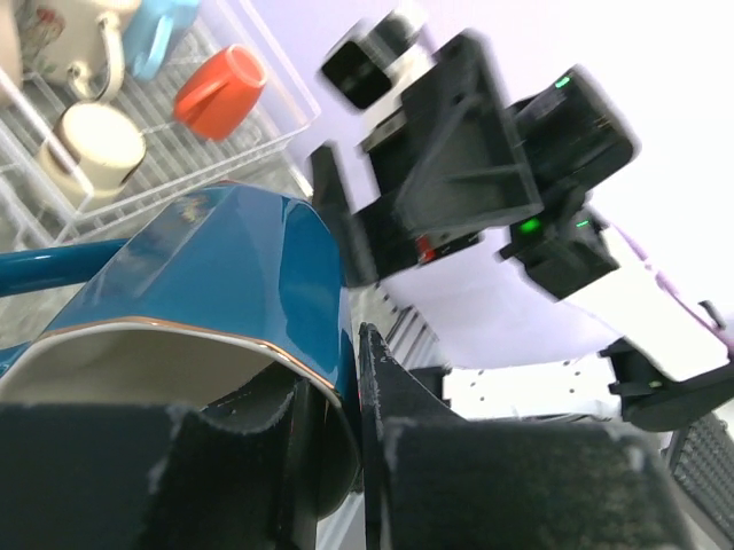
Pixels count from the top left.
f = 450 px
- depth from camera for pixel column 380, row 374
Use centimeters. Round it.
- 10 cm
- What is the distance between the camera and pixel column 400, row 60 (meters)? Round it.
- 0.29 m
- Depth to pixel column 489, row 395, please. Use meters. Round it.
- 0.54 m
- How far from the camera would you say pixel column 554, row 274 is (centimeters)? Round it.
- 34 cm
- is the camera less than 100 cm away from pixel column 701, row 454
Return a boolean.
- true
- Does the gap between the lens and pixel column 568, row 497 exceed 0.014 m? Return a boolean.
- true
